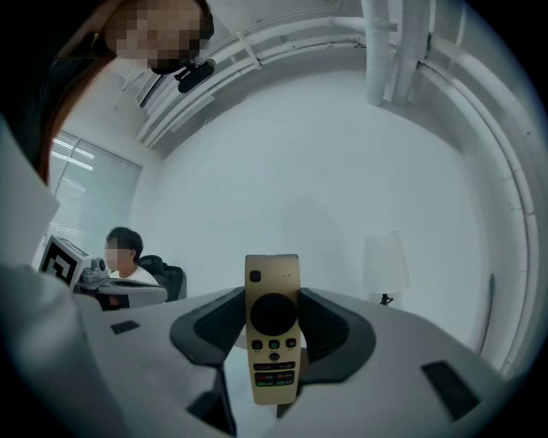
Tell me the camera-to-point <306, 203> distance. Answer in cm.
~58.7cm
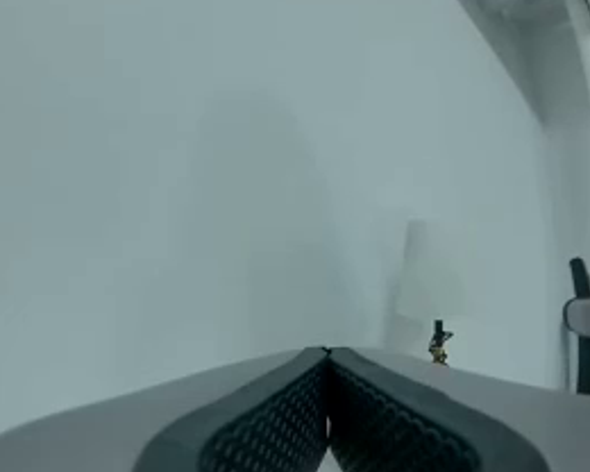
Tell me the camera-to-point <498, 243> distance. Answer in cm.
~88.4cm
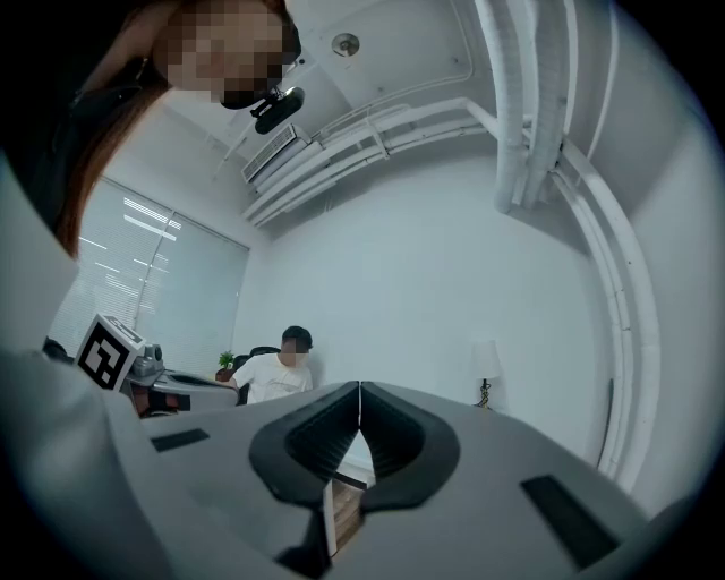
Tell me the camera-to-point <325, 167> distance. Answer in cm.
~139.1cm
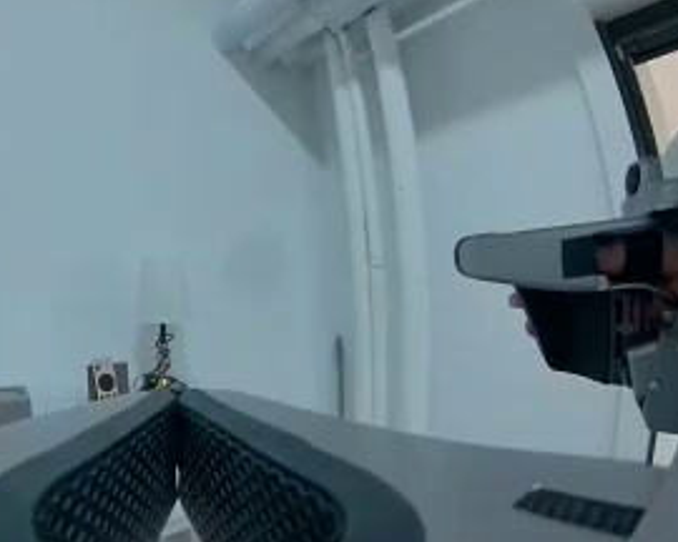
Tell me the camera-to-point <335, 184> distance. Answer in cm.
~161.5cm
